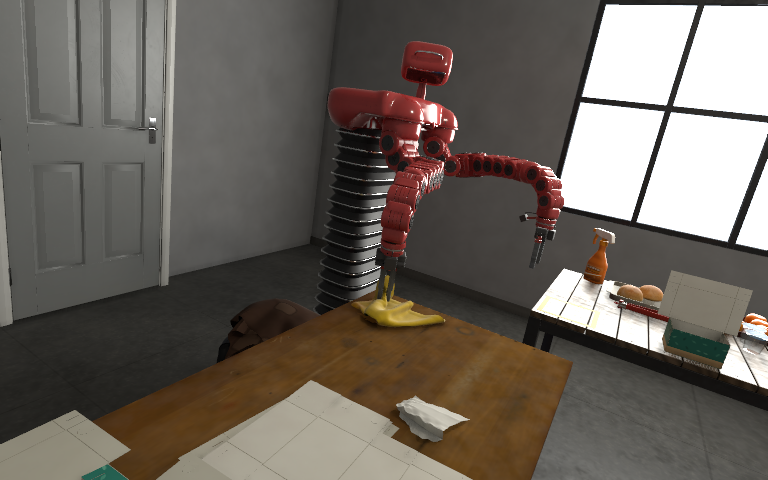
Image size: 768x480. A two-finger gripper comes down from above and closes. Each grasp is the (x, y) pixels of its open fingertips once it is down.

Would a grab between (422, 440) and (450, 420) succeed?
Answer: No

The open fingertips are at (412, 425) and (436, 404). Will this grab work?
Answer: Yes

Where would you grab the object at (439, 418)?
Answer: [[416, 428], [436, 404]]

